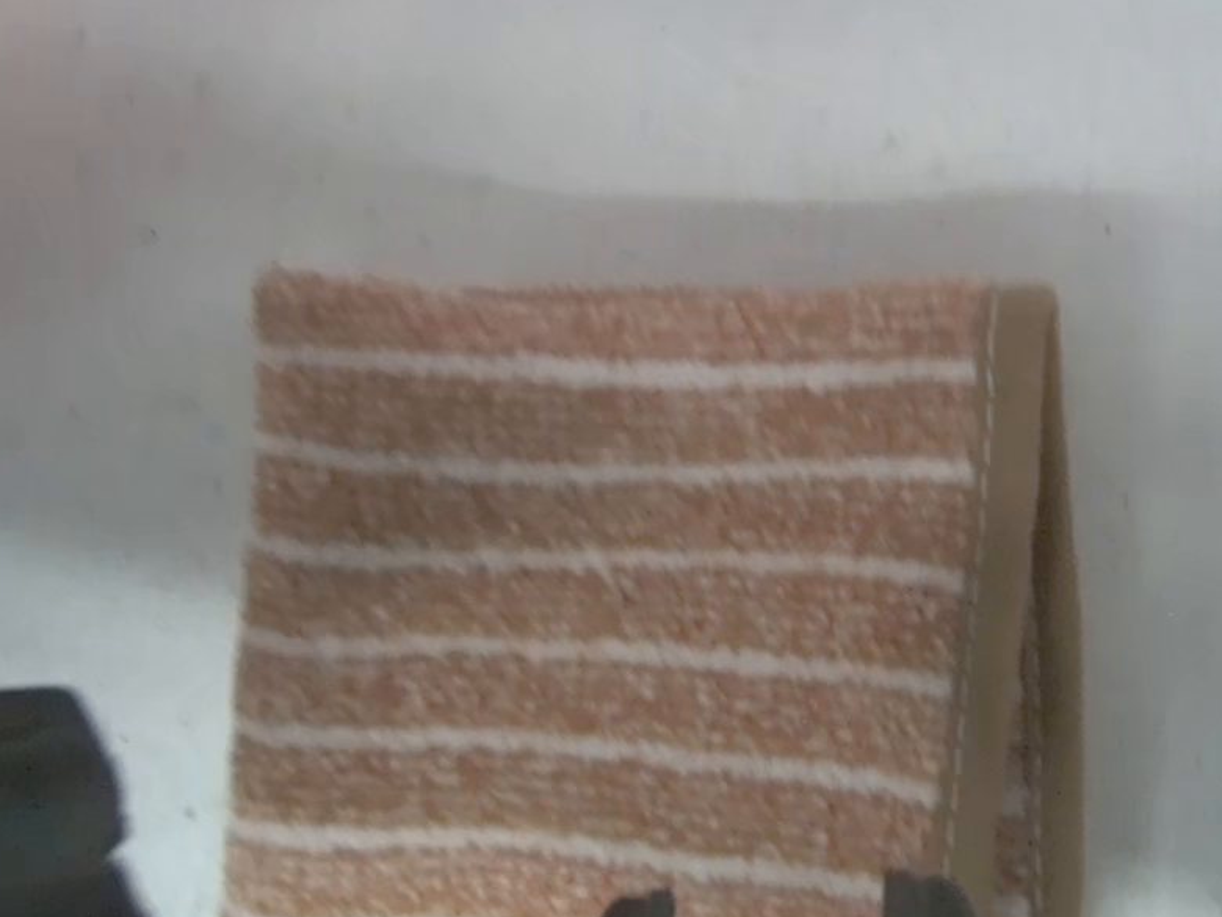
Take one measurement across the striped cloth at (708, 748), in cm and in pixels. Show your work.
Real size ≈ 13.4 cm
Edge pixels: (233, 742), (1074, 754)
Size in pixels = √((1074 - 233)² + (754 - 742)²) = 841 px
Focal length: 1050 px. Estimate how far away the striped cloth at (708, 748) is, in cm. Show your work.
Distance = focal length × real size / size in pixels = 1050 × 13.4 / 841 = 16.7 cm
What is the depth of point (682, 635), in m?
0.162
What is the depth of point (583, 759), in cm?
16.4
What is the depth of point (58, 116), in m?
0.212
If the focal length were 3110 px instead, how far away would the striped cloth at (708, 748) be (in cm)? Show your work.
Distance = focal length × real size / size in pixels = 3110 × 13.4 / 841 = 49.6 cm
